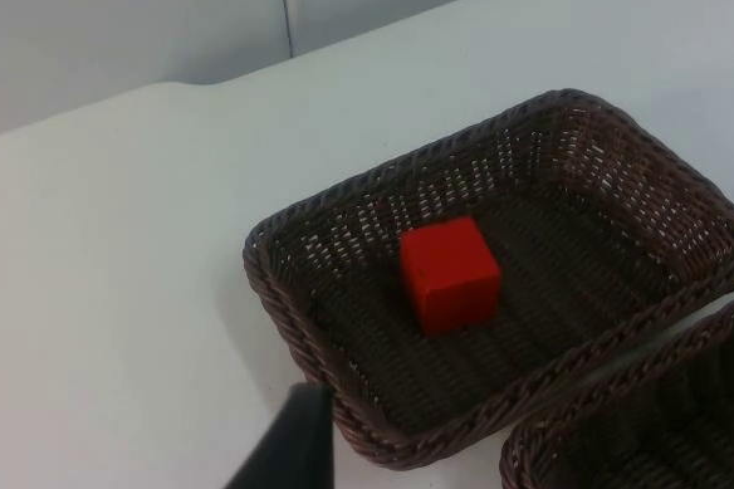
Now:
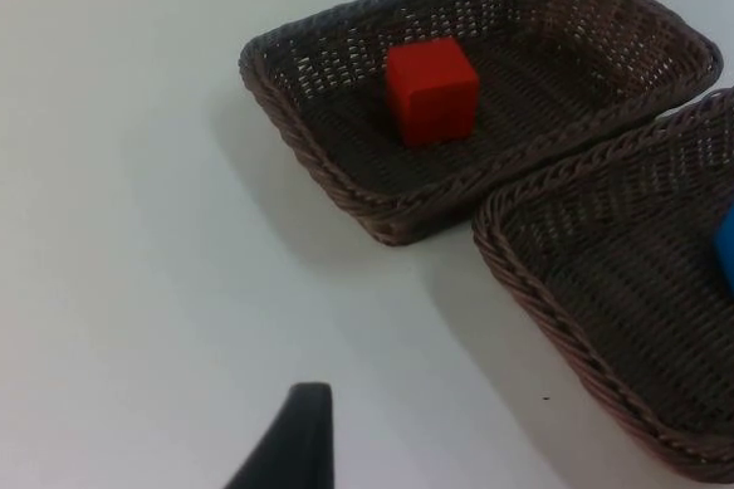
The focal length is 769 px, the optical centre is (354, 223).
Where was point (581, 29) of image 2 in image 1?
[606, 183]
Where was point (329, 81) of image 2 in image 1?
[340, 254]
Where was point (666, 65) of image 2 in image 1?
[701, 237]
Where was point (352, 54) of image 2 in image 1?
[364, 225]
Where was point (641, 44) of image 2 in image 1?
[673, 210]
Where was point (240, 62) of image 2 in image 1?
[245, 254]
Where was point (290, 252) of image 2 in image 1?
hidden
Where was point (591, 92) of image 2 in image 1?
[620, 258]
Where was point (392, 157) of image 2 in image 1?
[409, 347]
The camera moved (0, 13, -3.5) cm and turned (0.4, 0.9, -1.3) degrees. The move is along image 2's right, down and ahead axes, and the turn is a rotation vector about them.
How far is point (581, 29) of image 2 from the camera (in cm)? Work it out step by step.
Same point in image 1: (606, 183)
Lens distortion: small
Without the rotation = (606, 183) rotated by (-0.4, -0.9, 1.3) degrees = (593, 194)
Shift in y = 194 - 29 = 165 px
Pixels from centre = 194 - 223 = -29 px
Depth = (focal length * move down - pixels from centre * move ahead) / shift = (769 * 13 - (-29) * (-3.5)) / 165 = (9997 - 101.5) / 165 = 9895.5 / 165 = 60.0 cm
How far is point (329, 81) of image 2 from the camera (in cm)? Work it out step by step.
Same point in image 1: (340, 254)
Lens distortion: small
Without the rotation = (340, 254) rotated by (-0.4, -0.9, 1.3) degrees = (327, 259)
Shift in y = 259 - 81 = 178 px
Pixels from centre = 259 - 223 = 36 px
Depth = (focal length * move down - pixels from centre * move ahead) / shift = (769 * 13 - 36 * (-3.5)) / 178 = (9997 - (-126)) / 178 = 10123 / 178 = 56.9 cm
